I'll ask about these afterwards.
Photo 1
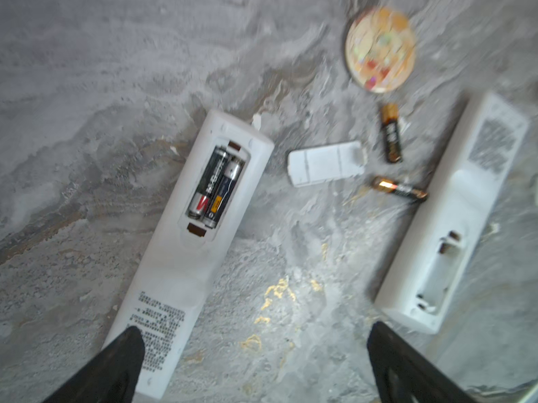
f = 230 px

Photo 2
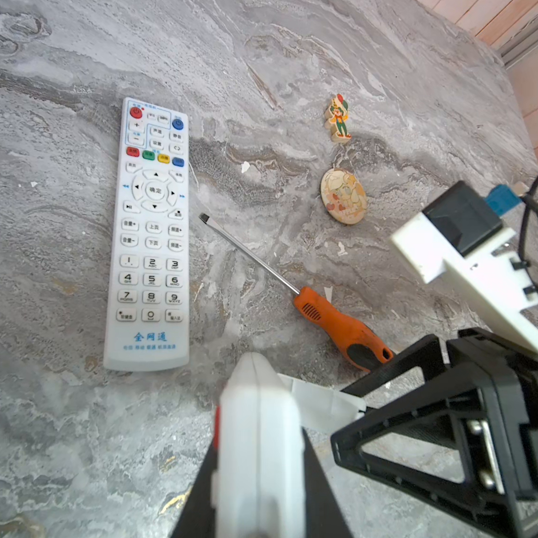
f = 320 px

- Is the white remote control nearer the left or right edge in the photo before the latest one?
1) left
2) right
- 2) right
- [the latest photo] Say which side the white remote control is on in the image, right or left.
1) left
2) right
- 1) left
